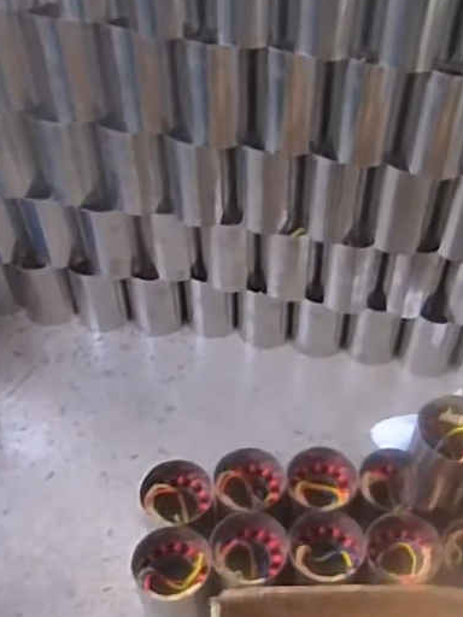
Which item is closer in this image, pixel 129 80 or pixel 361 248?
pixel 129 80

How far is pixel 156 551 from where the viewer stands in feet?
2.74

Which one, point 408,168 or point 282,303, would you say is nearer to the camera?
point 408,168

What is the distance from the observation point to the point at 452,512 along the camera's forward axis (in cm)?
83.2

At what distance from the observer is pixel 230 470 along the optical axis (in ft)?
2.98

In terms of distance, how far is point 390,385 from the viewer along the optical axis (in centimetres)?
115.2

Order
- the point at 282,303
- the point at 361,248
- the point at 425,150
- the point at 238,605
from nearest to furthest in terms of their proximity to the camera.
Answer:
the point at 238,605, the point at 425,150, the point at 361,248, the point at 282,303

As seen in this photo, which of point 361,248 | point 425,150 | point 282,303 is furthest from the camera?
point 282,303

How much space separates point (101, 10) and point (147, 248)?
348mm

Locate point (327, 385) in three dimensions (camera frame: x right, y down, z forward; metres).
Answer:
(0.162, 0.130, 1.160)

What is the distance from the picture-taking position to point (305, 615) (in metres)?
0.76

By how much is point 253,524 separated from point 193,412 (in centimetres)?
25.9

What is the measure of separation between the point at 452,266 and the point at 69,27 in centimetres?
57.6

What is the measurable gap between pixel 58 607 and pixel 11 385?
0.37 metres

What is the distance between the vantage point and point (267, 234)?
3.352 feet

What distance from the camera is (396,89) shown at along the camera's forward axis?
0.82m

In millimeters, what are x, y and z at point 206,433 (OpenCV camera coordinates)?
(-37, 194, 1074)

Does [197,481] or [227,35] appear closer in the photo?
[227,35]

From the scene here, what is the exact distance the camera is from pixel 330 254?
100.6 cm

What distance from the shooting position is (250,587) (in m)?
0.76

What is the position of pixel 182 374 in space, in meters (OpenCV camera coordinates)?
(-0.079, 0.113, 1.174)

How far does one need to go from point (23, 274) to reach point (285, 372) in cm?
45.3

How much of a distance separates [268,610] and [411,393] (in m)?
0.51
